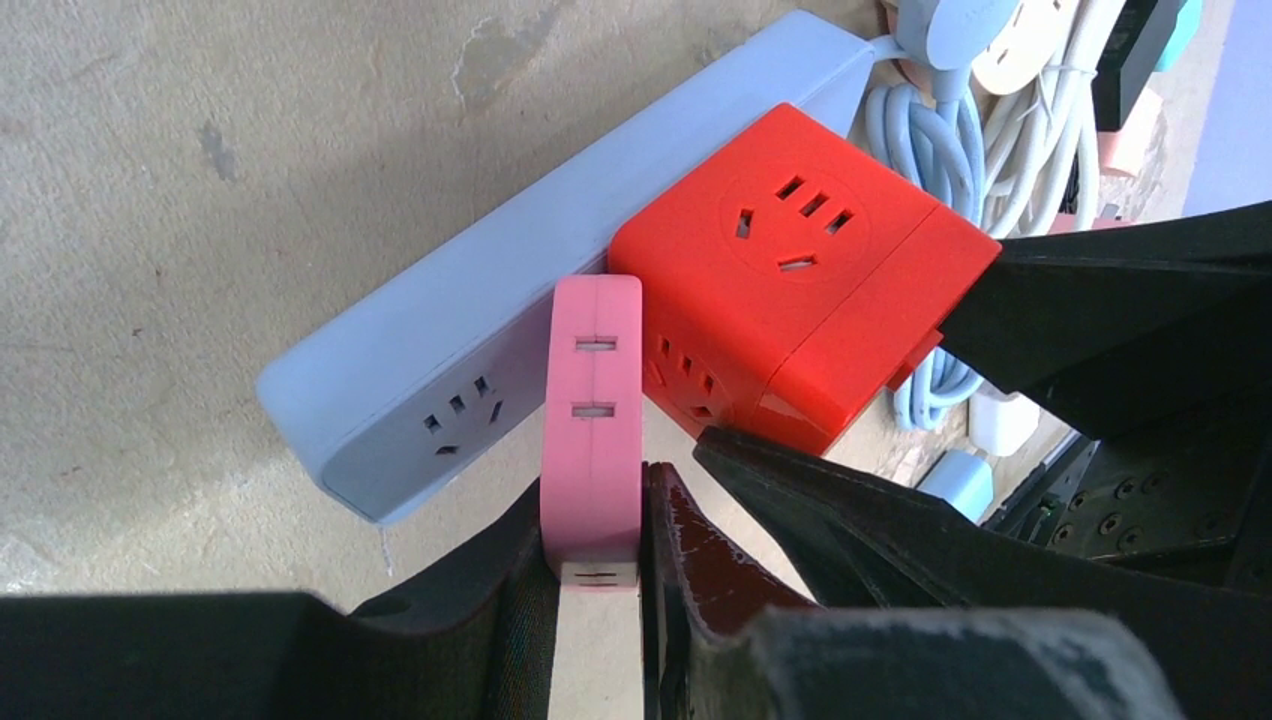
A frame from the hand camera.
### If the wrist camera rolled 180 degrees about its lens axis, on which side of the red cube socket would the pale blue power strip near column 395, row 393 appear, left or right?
Right.

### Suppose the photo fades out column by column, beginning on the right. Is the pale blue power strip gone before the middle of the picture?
No.

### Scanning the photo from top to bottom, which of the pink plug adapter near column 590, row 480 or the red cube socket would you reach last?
The pink plug adapter.

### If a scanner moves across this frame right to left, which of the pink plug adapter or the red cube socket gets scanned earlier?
The red cube socket.

